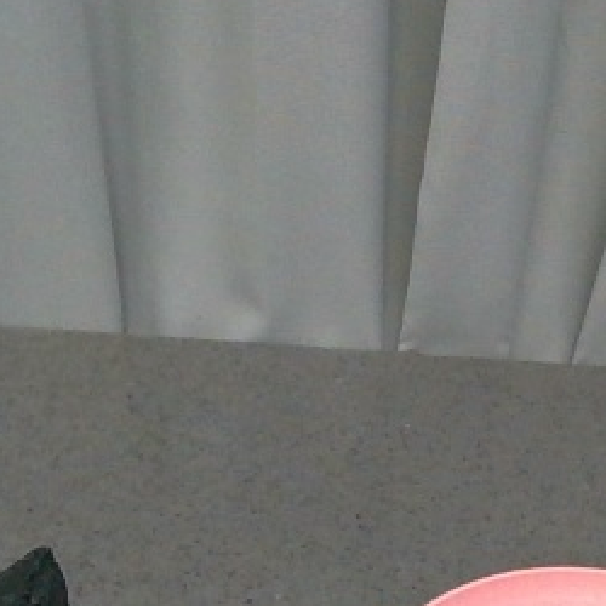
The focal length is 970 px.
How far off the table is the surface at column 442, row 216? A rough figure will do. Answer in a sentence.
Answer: Relative to the table, the height of the surface at column 442, row 216 is 110 mm.
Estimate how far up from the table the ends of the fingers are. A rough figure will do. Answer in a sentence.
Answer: To bring its tips level with the table, the hand must descend 279 mm.
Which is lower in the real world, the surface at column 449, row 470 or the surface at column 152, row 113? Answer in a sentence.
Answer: The one that's lower is the surface at column 449, row 470.
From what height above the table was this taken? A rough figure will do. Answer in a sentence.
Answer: The camera is 350 mm above the table.
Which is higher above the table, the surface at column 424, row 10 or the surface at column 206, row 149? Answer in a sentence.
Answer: The one that's higher is the surface at column 424, row 10.
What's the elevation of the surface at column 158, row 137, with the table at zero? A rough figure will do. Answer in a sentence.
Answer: The surface at column 158, row 137 is 144 mm above the table.
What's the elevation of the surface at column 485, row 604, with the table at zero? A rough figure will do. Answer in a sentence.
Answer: Relative to the table, the height of the surface at column 485, row 604 is 24 mm.
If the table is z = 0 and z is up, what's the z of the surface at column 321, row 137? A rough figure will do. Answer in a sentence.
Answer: The surface at column 321, row 137 is 154 mm above the table.
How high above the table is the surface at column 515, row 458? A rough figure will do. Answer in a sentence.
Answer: Relative to the table, the height of the surface at column 515, row 458 is 0 mm.
